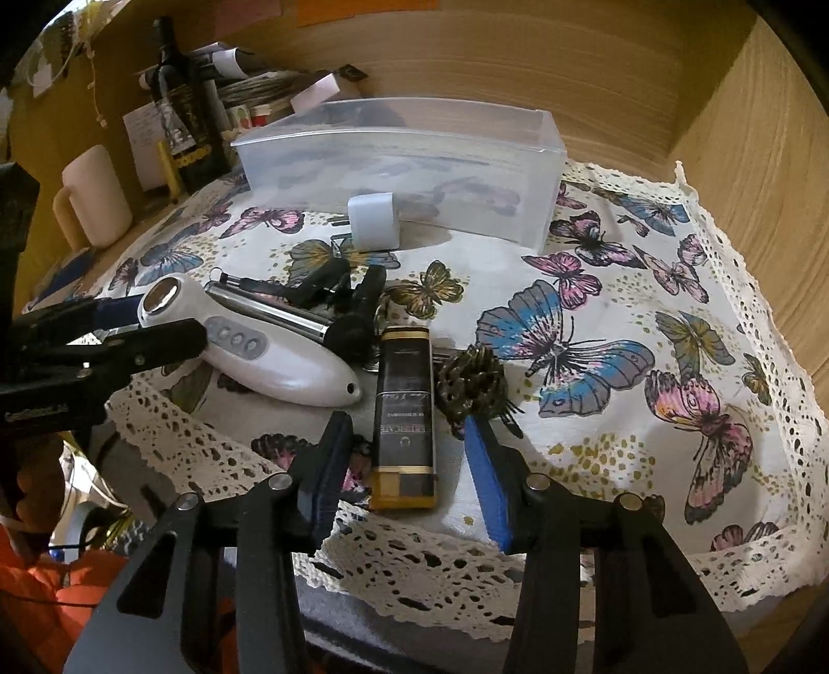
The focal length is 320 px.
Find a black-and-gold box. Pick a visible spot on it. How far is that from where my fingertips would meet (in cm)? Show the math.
Where the fingertips would meet: at (409, 433), depth ~ 12.9 cm
Black-and-gold box: at (404, 420), depth ~ 11.5 cm
Forward = object depth - fingertip depth = 11.5 - 12.9 = -1.4 cm
Right of the fingertips ~ -0.2 cm
Down from the fingertips ~ -0.9 cm
Distance = sqrt(forward**2 + right**2 + down**2) = sqrt((-1.4)**2 + (-0.2)**2 + (-0.9)**2) = 1.7 cm
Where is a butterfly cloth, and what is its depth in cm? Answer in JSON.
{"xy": [648, 291], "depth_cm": 17.3}
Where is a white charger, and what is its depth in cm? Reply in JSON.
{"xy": [374, 221], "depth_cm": 18.6}
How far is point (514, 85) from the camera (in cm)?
28.4
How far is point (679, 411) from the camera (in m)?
0.116
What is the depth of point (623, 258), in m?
0.193
